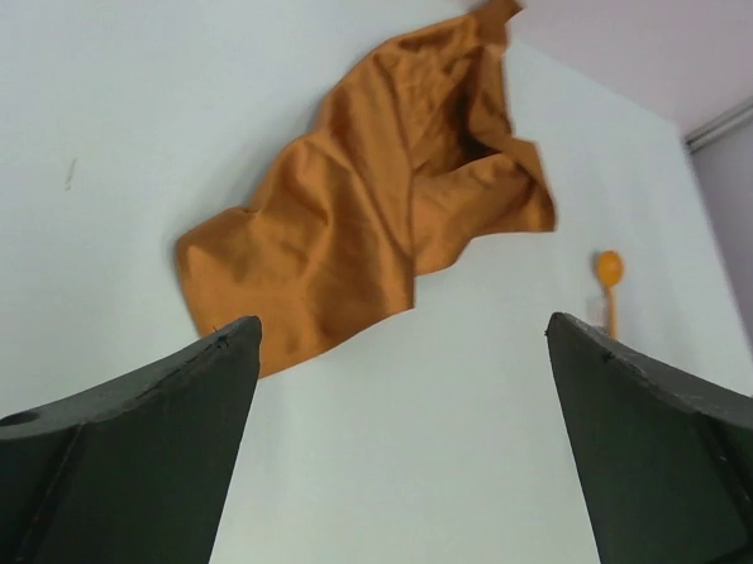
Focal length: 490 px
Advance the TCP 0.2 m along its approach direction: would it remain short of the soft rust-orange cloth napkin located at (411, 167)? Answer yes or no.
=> yes
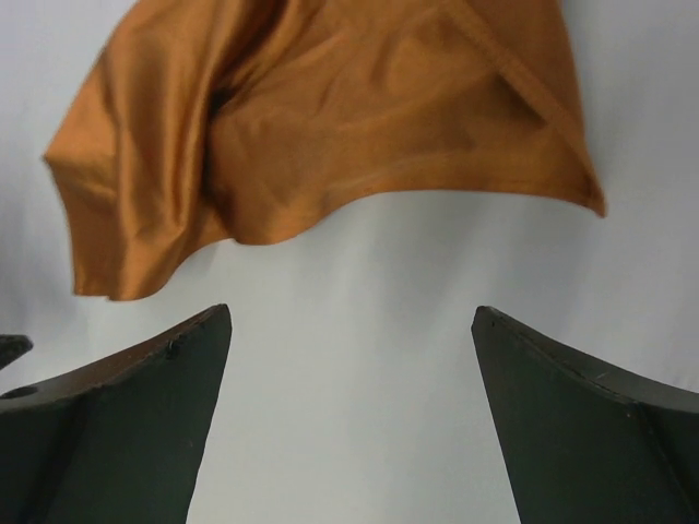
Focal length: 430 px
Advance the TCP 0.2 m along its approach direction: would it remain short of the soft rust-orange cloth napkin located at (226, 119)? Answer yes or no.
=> no
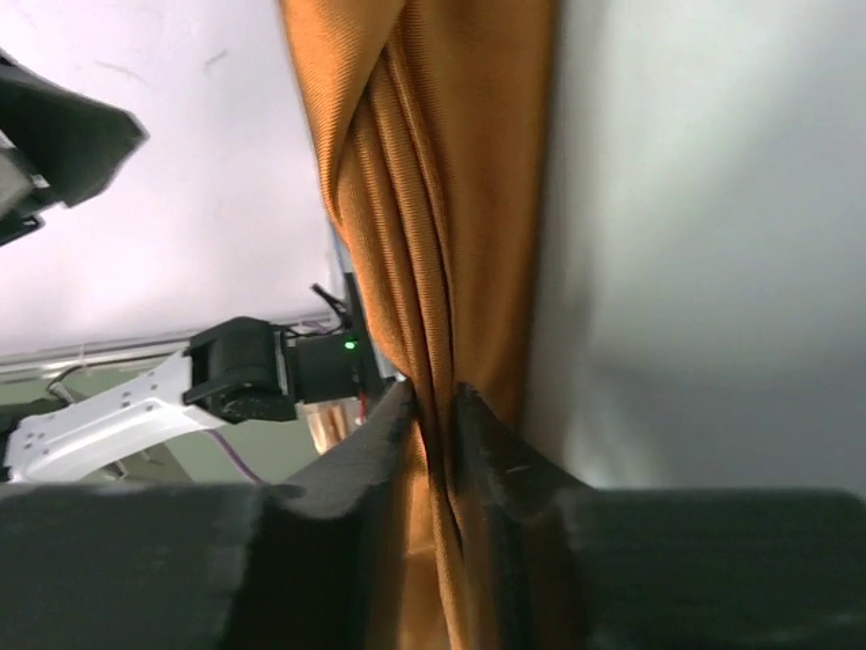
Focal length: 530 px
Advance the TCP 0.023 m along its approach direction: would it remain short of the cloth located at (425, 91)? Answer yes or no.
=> yes
